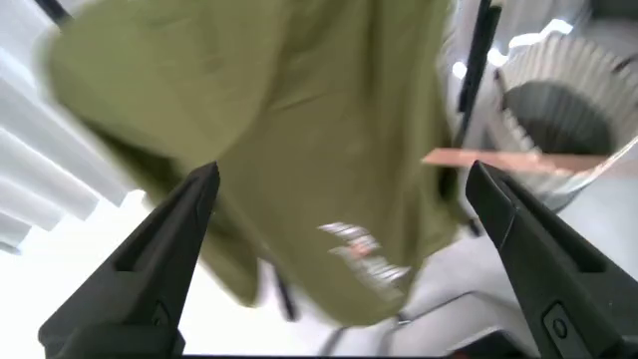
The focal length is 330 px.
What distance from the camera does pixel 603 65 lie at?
92.3cm

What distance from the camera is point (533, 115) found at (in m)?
1.213

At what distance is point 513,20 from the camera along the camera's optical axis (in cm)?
155.4

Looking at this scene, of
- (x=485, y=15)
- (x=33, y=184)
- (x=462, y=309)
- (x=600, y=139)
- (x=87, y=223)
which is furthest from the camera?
(x=87, y=223)

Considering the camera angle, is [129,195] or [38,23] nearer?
[38,23]

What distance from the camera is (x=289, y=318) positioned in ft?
3.695

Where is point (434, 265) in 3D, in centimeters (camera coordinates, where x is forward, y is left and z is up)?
(113.2, -40.9, -29.3)

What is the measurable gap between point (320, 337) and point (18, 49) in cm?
129.9

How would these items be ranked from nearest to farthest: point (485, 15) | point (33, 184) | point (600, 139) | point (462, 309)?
point (485, 15), point (462, 309), point (600, 139), point (33, 184)

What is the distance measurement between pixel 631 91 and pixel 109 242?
193.2 centimetres

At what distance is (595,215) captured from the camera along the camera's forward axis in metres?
1.131

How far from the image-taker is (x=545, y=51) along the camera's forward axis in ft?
3.423

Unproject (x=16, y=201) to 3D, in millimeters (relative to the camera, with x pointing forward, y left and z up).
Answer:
(1327, 1251, -81)

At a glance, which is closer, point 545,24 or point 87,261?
point 87,261

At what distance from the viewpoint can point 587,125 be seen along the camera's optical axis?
3.410 ft

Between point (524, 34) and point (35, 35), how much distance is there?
206.9 centimetres

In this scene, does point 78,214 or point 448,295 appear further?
point 78,214

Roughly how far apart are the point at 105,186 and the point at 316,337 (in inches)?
44.45

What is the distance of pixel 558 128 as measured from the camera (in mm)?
1175

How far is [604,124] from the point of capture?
961 mm

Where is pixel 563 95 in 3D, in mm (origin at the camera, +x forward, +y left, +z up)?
(1096, -844, 299)

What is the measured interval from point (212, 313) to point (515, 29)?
1.916m

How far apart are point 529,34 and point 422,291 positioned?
58.51 inches
